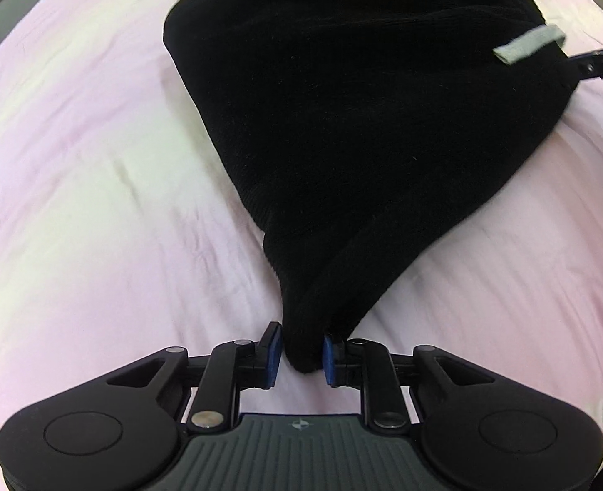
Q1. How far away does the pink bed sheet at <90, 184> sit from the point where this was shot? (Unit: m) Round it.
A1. 0.21 metres.

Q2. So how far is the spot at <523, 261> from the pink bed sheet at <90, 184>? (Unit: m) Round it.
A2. The distance is about 0.32 metres.

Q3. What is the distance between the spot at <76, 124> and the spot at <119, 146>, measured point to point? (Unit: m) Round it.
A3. approx 0.11 metres

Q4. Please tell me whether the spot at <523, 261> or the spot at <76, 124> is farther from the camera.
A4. The spot at <76, 124> is more distant.

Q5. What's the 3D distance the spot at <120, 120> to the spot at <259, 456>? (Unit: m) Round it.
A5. Somewhere around 0.28 metres.

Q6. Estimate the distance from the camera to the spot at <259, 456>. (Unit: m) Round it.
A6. 0.05 metres from the camera.

